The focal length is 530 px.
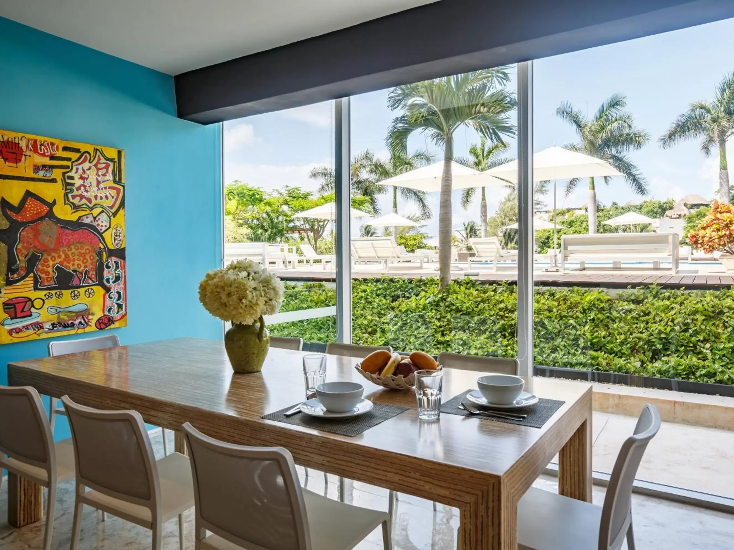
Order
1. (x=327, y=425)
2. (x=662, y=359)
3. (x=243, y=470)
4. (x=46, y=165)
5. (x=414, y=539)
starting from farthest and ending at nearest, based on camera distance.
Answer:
1. (x=46, y=165)
2. (x=662, y=359)
3. (x=414, y=539)
4. (x=327, y=425)
5. (x=243, y=470)

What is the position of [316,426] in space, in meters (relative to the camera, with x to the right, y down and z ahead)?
(-0.15, 0.44, 1.55)

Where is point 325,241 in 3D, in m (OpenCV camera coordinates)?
(-0.31, -0.26, 4.02)

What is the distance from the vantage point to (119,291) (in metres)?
3.71

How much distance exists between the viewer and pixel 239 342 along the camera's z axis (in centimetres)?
225

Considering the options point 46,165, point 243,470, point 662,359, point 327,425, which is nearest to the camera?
point 243,470

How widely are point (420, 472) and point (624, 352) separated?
2055 mm

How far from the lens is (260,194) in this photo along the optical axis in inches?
174

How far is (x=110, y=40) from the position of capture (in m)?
3.44

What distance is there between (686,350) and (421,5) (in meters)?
2.33

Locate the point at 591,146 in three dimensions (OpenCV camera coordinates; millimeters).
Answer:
(1254, -715, 2920)

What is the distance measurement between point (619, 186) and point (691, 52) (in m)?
0.72

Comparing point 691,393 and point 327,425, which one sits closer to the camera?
point 327,425

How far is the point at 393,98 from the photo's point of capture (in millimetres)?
3569

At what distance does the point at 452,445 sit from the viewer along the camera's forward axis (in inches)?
53.7

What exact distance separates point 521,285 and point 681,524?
1.42m

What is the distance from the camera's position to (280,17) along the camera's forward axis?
3078 millimetres

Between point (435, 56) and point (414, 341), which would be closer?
point (435, 56)

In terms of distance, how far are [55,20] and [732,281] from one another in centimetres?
400

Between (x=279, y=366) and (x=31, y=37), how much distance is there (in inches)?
103

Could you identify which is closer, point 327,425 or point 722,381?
point 327,425

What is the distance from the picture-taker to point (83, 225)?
11.4 feet

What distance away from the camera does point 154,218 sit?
400cm
